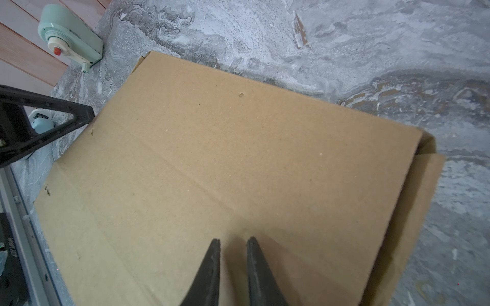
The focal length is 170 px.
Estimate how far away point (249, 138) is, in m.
0.126
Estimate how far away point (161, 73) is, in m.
0.195
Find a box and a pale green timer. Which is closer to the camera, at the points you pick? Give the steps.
Box: at (225, 172), depth ≈ 12.3 cm
Pale green timer: at (69, 34), depth ≈ 31.4 cm
Compare the depths: 12.3 < 31.4
Closer: box
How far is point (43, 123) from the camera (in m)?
0.342
